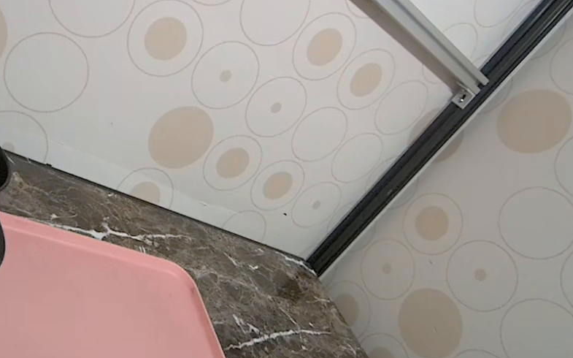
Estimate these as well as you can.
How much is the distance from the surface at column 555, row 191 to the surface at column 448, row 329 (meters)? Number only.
0.258
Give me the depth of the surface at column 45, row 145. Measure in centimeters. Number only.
61.4
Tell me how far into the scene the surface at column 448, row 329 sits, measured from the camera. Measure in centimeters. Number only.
88.7
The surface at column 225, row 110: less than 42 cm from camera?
No.
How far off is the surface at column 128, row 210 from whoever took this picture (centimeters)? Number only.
65.5
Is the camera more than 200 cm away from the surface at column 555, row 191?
No.
